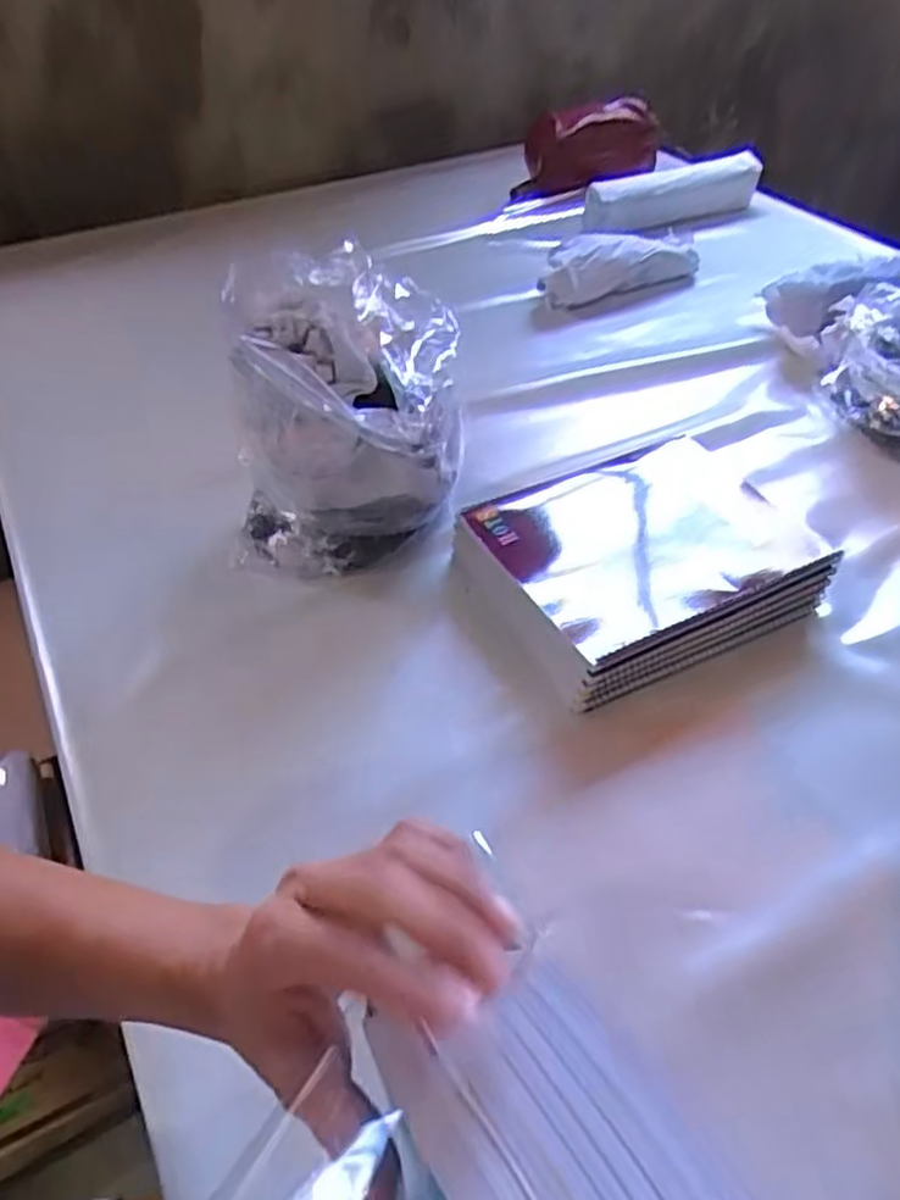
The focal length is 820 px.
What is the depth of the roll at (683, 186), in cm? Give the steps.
Edges: (583, 216), (760, 177)
Real size ~ 27.7 cm
Size in pixels = sqrt((760 - 583)**2 + (216 - 177)**2) = 181 px
Distance = focal length * real size / size in pixels = 820 * 27.7 / 181 = 125.5 cm
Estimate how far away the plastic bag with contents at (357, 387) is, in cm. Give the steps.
Edges: (344, 241), (344, 573)
Real size ~ 27.9 cm
Size in pixels = 573 - 241 = 332 px
Distance = focal length * real size / size in pixels = 820 * 27.9 / 332 = 68.9 cm
